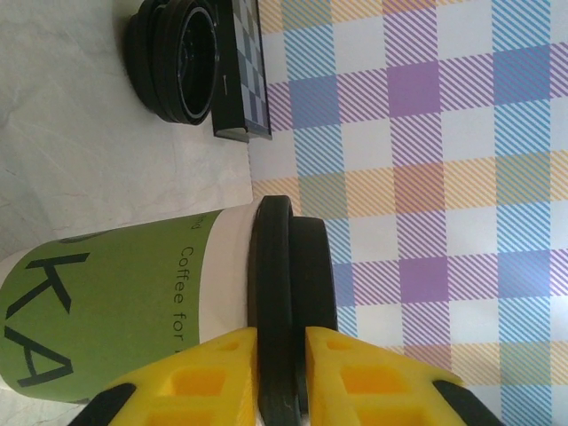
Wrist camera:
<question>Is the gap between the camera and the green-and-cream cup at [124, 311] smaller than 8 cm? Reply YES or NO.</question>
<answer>NO</answer>
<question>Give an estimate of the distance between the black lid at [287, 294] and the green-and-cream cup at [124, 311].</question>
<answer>5.6 cm</answer>
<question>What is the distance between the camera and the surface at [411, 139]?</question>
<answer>62.8 cm</answer>
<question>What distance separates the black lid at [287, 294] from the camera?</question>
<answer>9.1 cm</answer>
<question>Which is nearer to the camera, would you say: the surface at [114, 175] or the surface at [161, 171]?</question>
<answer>the surface at [114, 175]</answer>
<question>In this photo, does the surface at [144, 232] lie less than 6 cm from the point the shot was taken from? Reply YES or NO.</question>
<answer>NO</answer>
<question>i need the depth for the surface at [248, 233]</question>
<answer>11.0 cm</answer>
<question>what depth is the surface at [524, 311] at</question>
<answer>64.3 cm</answer>
